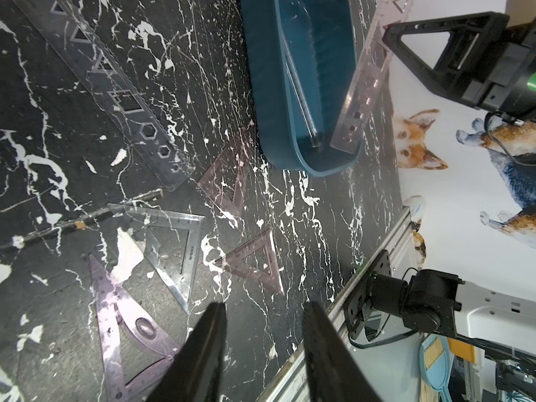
Do I correct left or right to get aligned with the pink-tinted set square located at column 211, row 184?
Answer:
Left
Do I correct left or right to get aligned with the purple set square located at column 111, row 322?
Answer:
Left
After a 2.7 centimeters push forward along its pointing axis, is the end effector still shy of the purple set square located at column 111, row 322?
Answer:
Yes
Measured only along the gripper's pointing direction, how far away from the fingertips is the pink-tinted set square located at column 211, row 184 (cm)?
Answer:
16.1 centimeters
State the up/down offset of the purple set square located at column 111, row 322 from the gripper's pointing line in the gripper's frame. Report lengths in cm.
Answer:
Down by 9.3 centimeters
